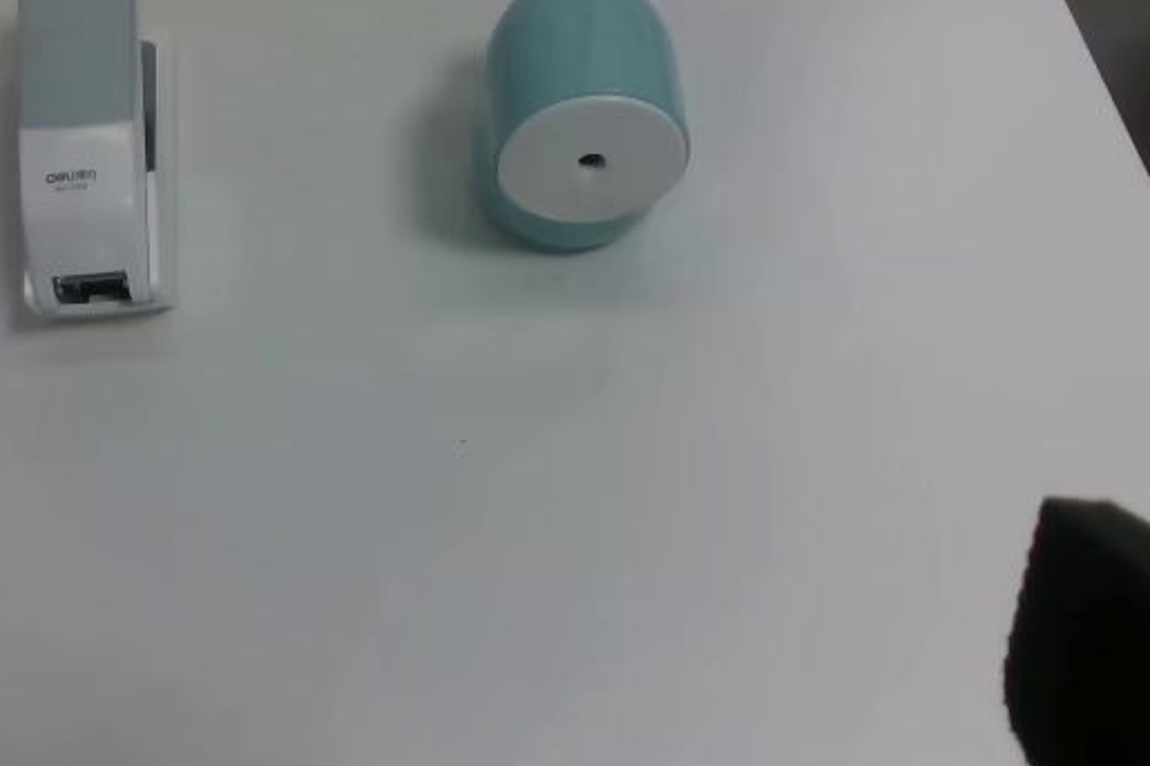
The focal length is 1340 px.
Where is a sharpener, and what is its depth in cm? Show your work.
Pixel: (581, 110)
Edges: (485, 98), (679, 98)
Span in pixels = 679 - 485 = 194 px
Actual span ≈ 6.0 cm
Distance from the camera = focal length * actual span / span in pixels = 1340 * 6.0 / 194 = 41.4 cm
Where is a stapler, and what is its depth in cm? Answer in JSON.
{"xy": [92, 106], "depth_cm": 42.2}
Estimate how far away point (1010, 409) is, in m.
0.433
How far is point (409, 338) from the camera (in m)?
0.448
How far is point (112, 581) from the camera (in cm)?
39.6
